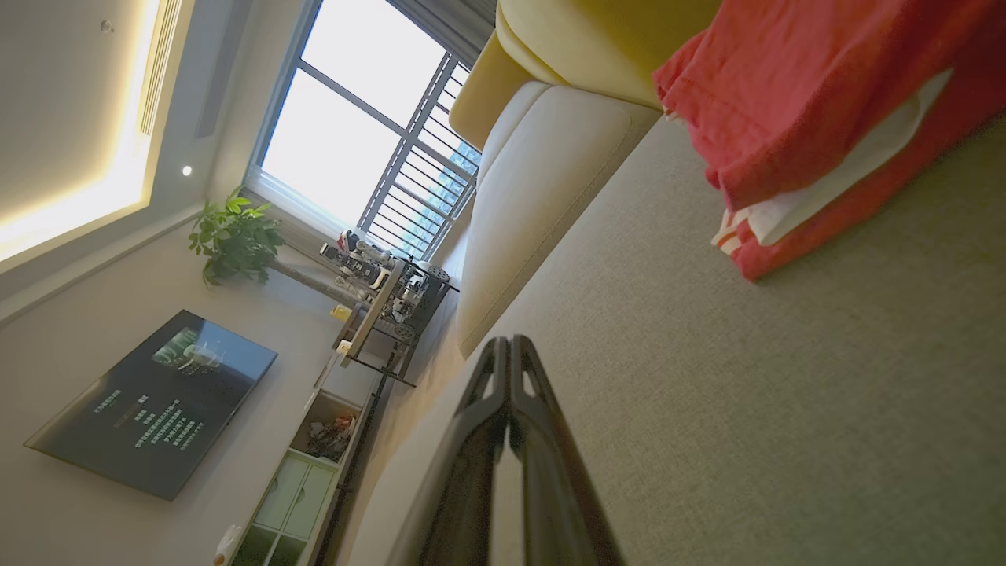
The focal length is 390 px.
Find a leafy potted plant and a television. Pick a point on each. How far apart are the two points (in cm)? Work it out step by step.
Leafy potted plant: pixel (236, 243), depth ≈ 321.7 cm
Television: pixel (158, 400), depth ≈ 227.3 cm
Difference in the image plane ≈ 112.8 cm
Depth difference = 321.7 - 227.3 = 94.4 cm
Straight-line distance = √(difference in the image plane² + depth difference²) = √(112.8² + 94.4²) = 147.1 cm
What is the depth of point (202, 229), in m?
3.12
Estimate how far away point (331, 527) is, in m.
2.33
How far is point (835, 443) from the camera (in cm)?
13.5
